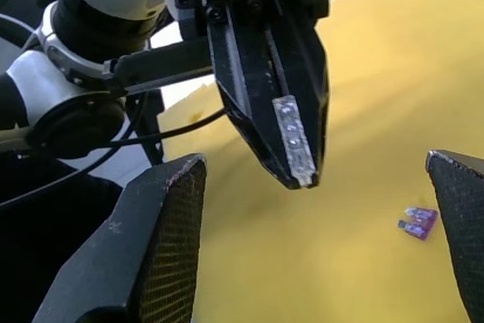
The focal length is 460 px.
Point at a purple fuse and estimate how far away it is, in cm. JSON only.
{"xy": [421, 218], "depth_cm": 25.7}
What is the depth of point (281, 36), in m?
0.14
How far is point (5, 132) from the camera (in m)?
0.30
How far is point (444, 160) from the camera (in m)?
0.10
